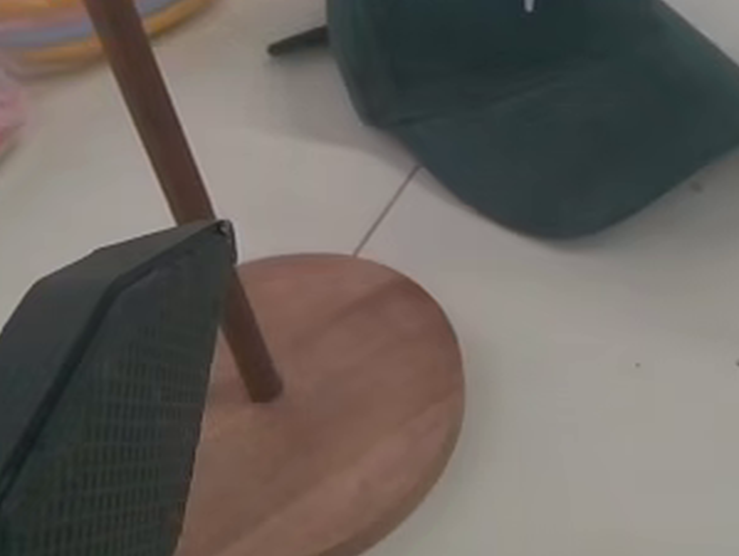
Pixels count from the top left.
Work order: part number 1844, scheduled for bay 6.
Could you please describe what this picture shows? A round wooden base with an upright wooden rod stands on a pale tiled floor near a dark green cap, with a dark, textured gripper part at the lower left and some colourful items in the upper left corner.
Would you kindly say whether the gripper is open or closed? It can't be told from this view.
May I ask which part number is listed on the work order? The part number listed is 1844.
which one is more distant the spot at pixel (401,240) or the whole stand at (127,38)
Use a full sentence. Of the two, the spot at pixel (401,240) and the whole stand at (127,38), the farther is the spot at pixel (401,240).
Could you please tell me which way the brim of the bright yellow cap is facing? The cap is actually dark green, and its brim points toward the bottom of the photo.
